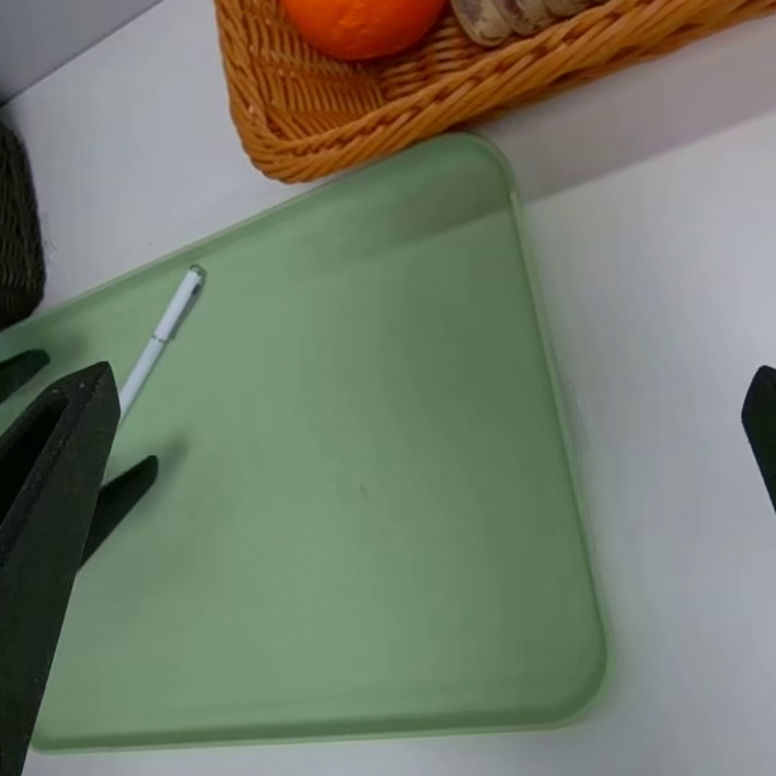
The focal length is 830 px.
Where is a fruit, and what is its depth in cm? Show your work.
Location: (364, 10)
Edge pixels: (287, 14), (439, 14)
Size in the image = 439 - 287 = 152 px
Actual size ~ 6.4 cm
Depth = focal length * actual size / size in the image = 830 * 6.4 / 152 = 34.9 cm
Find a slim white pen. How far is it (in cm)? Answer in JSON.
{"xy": [178, 308], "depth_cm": 46.5}
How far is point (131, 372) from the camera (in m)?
0.481
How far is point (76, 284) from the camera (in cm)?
52.6
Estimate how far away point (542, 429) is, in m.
0.362
